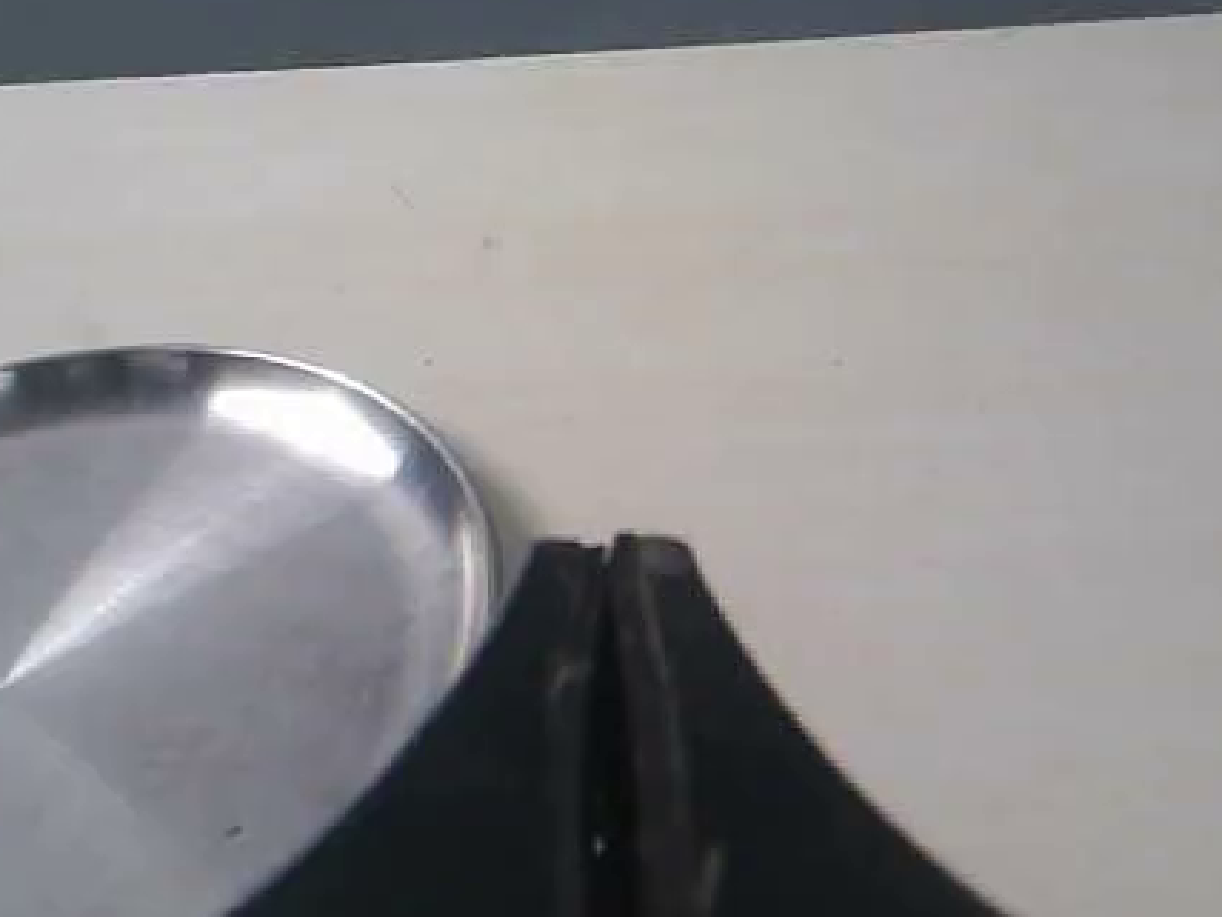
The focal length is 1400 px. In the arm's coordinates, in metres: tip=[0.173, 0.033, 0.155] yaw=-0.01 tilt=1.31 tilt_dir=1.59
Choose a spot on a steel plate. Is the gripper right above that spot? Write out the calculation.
Steel plate: at (49, 609)
Spot straight below the gripper: below the picture
Error right in the picture ≈ -0.165 m
Error up in the picture ≈ 0.177 m
Picture right, in the arm's axes = (cos(yaw), sin(yaw)) = (cos(-0.01), sin(-0.01)) = (1.000, -0.010)
Picture up, in the arm's axes = (-sin(yaw), cos(yaw)) = (0.010, 1.000)
Move = error right × picture right + error up × picture up = -0.165 × (1.000, -0.010) + 0.177 × (0.010, 1.000) = (-0.163, 0.179) m
New position = tip + move = (0.173, 0.033) + (-0.163, 0.179) = (0.010, 0.212) m
Length of the move = √((-0.163)² + 0.179²) = 0.242 m
Lined up (within 0.02 m)? 0.242 ≥ 0.02, so no
